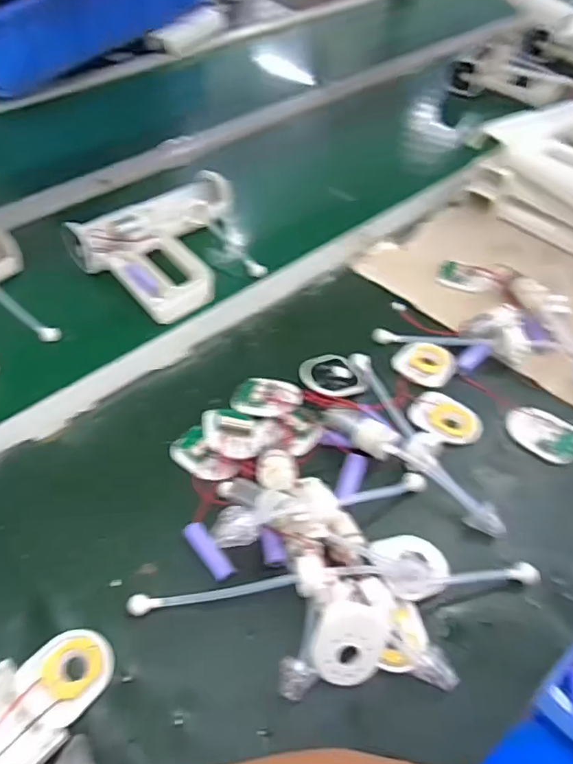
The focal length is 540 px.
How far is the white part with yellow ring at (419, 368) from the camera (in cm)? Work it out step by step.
Edges: (391, 365), (457, 365)
True size ≈ 6.6 cm
Size in the image = 457 - 391 = 66 px
Depth = focal length × true size / size in the image = 540 × 6.6 / 66 = 54.0 cm
